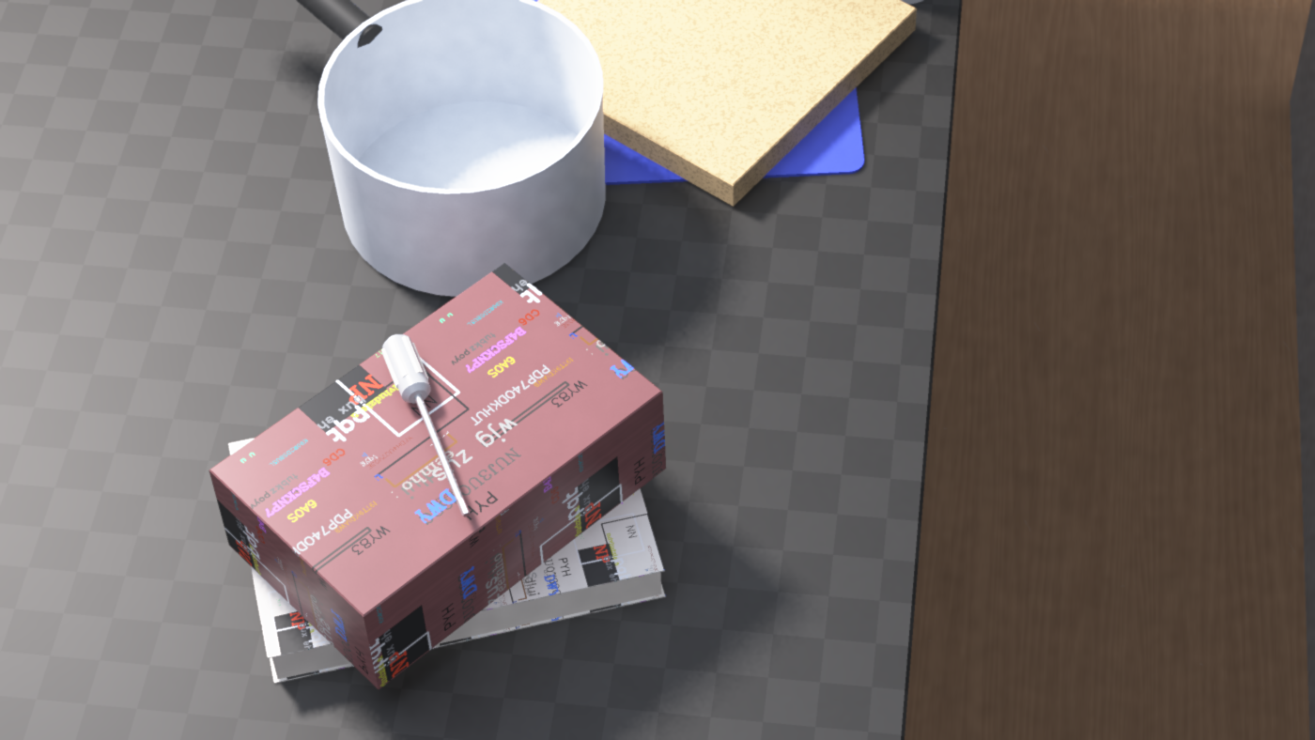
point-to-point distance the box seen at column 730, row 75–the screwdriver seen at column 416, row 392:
0.38 m
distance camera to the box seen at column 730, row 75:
1.69 m
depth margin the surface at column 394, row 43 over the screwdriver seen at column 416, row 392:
0.22 m
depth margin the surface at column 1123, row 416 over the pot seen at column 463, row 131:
0.72 m
